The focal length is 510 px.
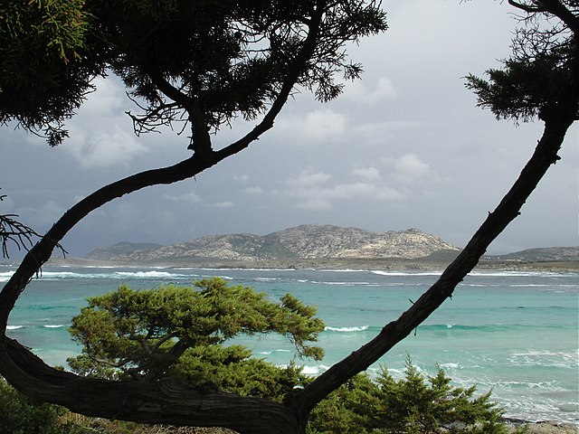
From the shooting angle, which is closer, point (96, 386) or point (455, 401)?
point (96, 386)

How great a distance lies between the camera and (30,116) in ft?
9.05

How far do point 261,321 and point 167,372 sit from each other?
1.15 m

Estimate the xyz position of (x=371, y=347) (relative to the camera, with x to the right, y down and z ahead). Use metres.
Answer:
(0.36, 0.58, 2.27)

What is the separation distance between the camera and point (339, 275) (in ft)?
183

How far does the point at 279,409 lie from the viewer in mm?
2354

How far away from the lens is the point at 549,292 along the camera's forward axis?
3353 cm

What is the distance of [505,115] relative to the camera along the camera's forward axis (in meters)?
3.21

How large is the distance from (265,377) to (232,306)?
0.92 m

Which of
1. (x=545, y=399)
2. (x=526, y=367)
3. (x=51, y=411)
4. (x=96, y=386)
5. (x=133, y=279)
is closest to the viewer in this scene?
(x=96, y=386)

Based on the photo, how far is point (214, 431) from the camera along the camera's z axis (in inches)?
213

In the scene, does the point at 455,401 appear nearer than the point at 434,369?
Yes

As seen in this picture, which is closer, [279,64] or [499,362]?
[279,64]

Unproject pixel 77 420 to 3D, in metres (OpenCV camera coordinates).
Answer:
(-2.29, 2.20, 5.55)

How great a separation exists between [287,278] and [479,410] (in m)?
45.1

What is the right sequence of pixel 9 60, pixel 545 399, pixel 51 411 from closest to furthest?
pixel 9 60 < pixel 51 411 < pixel 545 399

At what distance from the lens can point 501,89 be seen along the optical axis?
9.72ft

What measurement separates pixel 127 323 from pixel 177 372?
872 mm

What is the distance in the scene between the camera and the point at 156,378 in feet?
18.6

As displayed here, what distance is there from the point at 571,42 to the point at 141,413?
2664 mm

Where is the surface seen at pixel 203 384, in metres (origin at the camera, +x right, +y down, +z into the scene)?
(-0.40, 0.77, 2.37)

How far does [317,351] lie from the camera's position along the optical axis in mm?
6039

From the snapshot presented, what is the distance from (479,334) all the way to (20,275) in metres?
17.6
